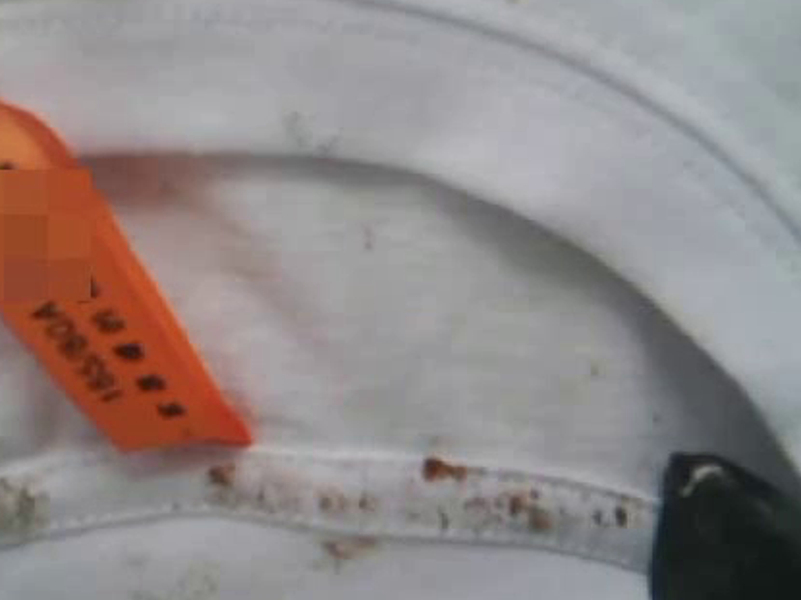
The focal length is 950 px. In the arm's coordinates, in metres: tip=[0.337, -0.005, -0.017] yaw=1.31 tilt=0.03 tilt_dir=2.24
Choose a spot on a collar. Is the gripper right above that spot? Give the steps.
Collar: at (302, 506)
Spot straight below the gripper: (290, 505)
Offset right in the picture ≈ 0.002 m
Offset up in the picture ≈ 0.001 m
Picture right, in the arm's axes = (cos(yaw), sin(yaw)) = (cos(1.31), sin(1.31)) = (0.258, 0.966)
Picture up, in the arm's axes = (-sin(yaw), cos(yaw)) = (-0.966, 0.258)
Move = offset right * picture right + offset up * picture up = 0.002 * (0.258, 0.966) + 0.001 * (-0.966, 0.258) = (0.000, 0.002) m
Target = tip + move = (0.337, -0.005) + (0.000, 0.002) = (0.337, -0.003) m
Length of the move = sqrt(0.000^2 + 0.002^2) = 0.002 m
Lined up (within 0.02 m)? 0.002 < 0.02, so yes
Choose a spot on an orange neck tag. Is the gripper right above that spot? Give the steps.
Orange neck tag: at (78, 284)
Spot straight below the gripper: (290, 505)
Offset right in the picture ≈ -0.024 m
Offset up in the picture ≈ 0.034 m
Picture right, in the arm's axes = (cos(yaw), sin(yaw)) = (cos(1.31), sin(1.31)) = (0.258, 0.966)
Picture up, in the arm's axes = (-sin(yaw), cos(yaw)) = (-0.966, 0.258)
Move = offset right * picture right + offset up * picture up = -0.024 * (0.258, 0.966) + 0.034 * (-0.966, 0.258) = (-0.039, -0.014) m
Target = tip + move = (0.337, -0.005) + (-0.039, -0.014) = (0.298, -0.019) m
Length of the move = sqrt((-0.039)^2 + (-0.014)^2) = 0.041 m
Lined up (within 0.02 m)? 0.041 >= 0.02, so no
